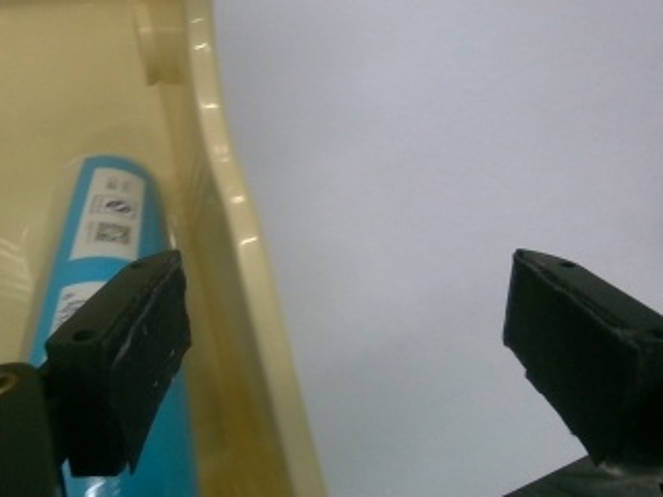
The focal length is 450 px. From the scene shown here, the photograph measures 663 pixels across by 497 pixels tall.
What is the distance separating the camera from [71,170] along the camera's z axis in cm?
27.5

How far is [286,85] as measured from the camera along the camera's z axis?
332 mm

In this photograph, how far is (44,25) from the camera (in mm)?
280

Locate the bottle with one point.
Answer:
(106,222)

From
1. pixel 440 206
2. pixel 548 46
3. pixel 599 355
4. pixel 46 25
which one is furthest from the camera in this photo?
pixel 548 46

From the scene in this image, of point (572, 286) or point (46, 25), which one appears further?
point (46, 25)

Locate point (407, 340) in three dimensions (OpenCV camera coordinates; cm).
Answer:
(5.5, 6.7, 33.3)

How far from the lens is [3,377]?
6.2 centimetres

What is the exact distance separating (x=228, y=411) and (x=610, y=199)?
370 millimetres

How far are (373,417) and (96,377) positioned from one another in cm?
27.9

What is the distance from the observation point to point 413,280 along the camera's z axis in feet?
1.120

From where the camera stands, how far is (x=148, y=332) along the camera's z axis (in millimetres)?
77

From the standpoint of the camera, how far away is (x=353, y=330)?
321 millimetres

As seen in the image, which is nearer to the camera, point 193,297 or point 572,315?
point 572,315

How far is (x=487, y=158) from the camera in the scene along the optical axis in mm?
379

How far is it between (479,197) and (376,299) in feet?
0.407

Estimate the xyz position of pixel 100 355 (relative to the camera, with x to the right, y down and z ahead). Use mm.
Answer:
(-33, 15, 63)

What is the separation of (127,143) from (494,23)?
0.327 metres
